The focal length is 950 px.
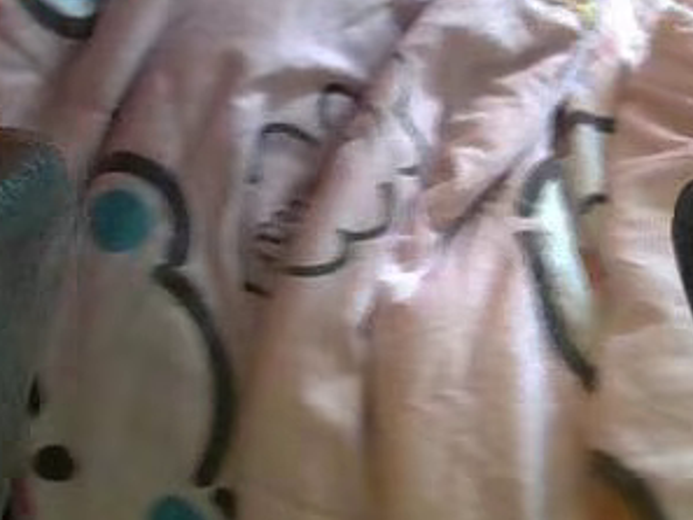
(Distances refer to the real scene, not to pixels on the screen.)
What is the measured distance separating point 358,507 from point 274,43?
0.199 metres

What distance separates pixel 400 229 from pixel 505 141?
8.1 centimetres

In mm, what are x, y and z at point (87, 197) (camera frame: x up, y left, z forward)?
(28, 113, 402)

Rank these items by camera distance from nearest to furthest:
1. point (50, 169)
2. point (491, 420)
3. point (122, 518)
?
point (50, 169), point (491, 420), point (122, 518)

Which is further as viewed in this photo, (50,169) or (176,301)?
(176,301)

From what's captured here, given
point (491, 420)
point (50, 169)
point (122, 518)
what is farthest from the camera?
point (122, 518)

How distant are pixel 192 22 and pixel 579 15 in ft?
0.714

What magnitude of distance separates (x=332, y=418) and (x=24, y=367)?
0.295m

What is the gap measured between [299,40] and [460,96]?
0.281 ft

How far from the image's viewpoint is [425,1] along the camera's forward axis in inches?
18.12

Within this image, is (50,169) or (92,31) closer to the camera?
(50,169)

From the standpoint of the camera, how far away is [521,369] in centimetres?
38.0

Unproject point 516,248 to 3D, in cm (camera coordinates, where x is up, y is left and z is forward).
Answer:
(0.6, -7.4, 41.9)

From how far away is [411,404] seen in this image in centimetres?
37.6

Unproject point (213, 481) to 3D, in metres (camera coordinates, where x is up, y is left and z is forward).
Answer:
(-0.091, 0.057, 0.403)

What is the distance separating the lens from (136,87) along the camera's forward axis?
1.320ft

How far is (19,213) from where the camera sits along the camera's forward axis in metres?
0.084

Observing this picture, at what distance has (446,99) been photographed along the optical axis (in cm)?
44.8

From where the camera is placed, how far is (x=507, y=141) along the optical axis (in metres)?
0.454

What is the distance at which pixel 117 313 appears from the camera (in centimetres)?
40.2

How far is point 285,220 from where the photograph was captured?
40.9cm

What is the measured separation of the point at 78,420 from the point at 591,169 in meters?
0.269

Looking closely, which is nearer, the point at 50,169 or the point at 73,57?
the point at 50,169
